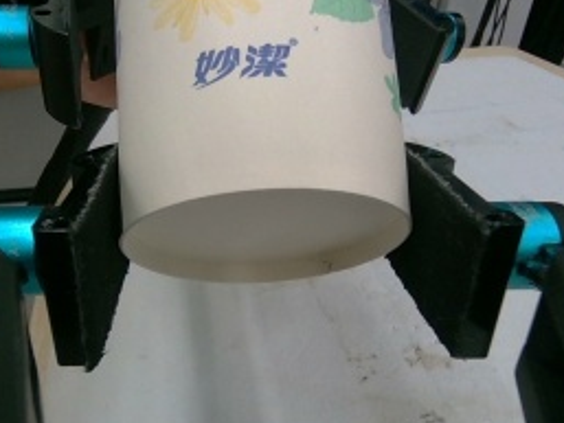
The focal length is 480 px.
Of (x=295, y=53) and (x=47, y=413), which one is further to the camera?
(x=47, y=413)

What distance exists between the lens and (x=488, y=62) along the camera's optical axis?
1.951ft

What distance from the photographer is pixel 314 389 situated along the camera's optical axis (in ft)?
0.712

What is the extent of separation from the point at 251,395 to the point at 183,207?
0.162 meters

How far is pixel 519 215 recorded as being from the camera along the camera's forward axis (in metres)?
0.080

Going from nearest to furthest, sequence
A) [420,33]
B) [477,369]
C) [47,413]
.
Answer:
[420,33]
[47,413]
[477,369]

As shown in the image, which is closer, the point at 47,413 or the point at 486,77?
the point at 47,413

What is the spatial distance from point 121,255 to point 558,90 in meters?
0.547

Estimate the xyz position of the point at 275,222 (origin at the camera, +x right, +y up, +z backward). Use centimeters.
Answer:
(-0.1, -0.2, -8.2)

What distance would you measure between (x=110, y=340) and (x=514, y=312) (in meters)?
0.206

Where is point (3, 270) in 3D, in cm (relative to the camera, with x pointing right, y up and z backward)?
(-4.0, -0.9, -6.4)

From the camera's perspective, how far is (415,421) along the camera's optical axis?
20.8cm

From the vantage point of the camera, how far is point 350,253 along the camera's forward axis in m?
0.102

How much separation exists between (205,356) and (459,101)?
1.254 feet

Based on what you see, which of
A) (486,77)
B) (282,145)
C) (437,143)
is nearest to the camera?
(282,145)

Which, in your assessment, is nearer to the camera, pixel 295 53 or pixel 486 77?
pixel 295 53

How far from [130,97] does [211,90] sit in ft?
0.056

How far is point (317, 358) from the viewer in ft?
0.758

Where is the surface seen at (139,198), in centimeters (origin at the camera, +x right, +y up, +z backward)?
(-2.4, 0.2, -7.6)

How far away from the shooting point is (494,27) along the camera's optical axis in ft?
4.059

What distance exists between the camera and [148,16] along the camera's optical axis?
0.075 meters

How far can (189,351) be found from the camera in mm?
229

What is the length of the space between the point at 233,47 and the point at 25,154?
5.796 feet
